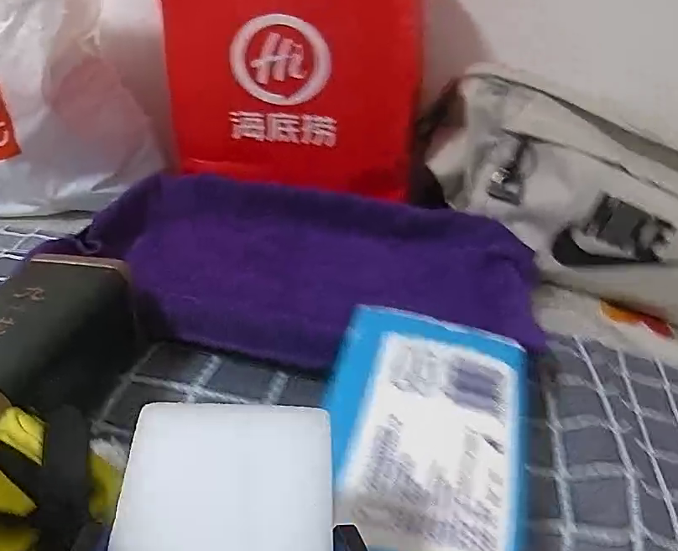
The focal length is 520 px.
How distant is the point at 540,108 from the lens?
0.414 meters

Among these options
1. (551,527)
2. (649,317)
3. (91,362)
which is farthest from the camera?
(649,317)

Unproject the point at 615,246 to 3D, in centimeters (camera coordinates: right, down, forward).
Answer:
(24.5, -3.9, 41.2)

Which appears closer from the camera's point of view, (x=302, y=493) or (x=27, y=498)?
(x=302, y=493)

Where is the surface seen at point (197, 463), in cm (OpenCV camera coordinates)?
(-3.3, 4.4, 11.2)

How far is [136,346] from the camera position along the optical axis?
296 millimetres

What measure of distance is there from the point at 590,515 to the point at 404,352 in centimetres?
13.1

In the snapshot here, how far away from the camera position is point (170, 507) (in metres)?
0.102

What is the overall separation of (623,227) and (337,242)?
25.6cm

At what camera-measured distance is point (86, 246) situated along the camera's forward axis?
0.366 meters

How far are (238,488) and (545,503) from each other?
194mm

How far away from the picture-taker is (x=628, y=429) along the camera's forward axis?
282 mm

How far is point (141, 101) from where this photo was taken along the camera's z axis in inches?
22.00

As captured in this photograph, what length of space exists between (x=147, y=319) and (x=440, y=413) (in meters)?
0.188

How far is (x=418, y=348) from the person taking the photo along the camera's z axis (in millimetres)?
237

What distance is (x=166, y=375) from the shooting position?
28.6cm

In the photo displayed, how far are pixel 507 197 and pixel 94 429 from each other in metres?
0.371

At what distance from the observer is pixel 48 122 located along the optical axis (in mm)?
406

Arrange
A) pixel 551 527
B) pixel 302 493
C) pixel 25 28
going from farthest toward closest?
pixel 25 28 → pixel 551 527 → pixel 302 493

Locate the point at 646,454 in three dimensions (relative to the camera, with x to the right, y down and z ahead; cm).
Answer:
(20.2, 9.5, 27.4)

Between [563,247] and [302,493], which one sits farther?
[563,247]

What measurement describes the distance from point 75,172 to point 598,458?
19.17 inches

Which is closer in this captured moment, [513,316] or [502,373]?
[502,373]
